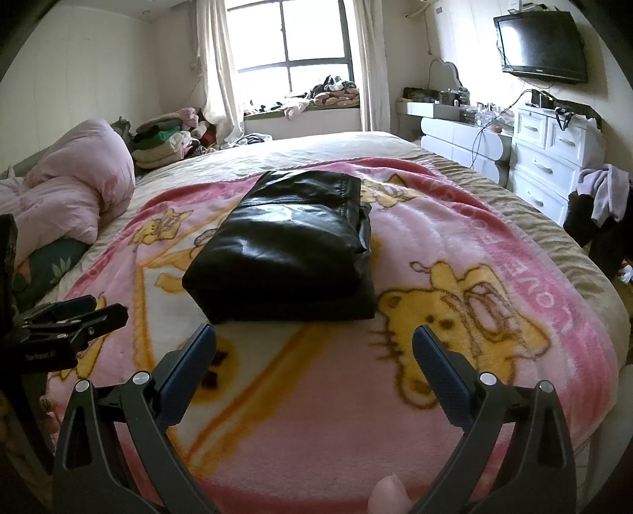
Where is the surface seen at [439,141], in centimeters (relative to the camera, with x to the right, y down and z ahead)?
(106.5, -100.8, 169.4)

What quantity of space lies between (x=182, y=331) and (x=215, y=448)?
0.157m

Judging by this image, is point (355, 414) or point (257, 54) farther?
point (257, 54)

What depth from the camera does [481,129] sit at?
3.739ft

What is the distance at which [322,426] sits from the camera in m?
0.162

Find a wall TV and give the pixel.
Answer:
(542, 42)

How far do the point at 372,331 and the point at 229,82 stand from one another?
284.7cm

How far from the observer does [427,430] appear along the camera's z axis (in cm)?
14.1

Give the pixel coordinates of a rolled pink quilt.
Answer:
[75, 198]

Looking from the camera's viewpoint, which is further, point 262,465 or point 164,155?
point 164,155

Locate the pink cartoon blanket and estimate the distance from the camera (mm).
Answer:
(488, 316), 215 mm

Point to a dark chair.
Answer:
(581, 216)

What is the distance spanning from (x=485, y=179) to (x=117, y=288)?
3.266 feet

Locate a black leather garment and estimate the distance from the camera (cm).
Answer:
(289,245), 23.3 cm

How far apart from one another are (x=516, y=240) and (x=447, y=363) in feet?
1.324

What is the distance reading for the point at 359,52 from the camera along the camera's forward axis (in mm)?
1907

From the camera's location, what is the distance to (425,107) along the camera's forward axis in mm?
1762

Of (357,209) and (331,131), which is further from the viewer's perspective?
(331,131)

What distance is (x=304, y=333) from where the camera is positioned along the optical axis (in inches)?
9.68

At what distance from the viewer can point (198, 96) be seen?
2.054 meters

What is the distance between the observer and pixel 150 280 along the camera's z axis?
1.184ft

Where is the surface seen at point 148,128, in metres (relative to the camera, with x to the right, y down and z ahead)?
(-1.455, -1.147, 1.522)
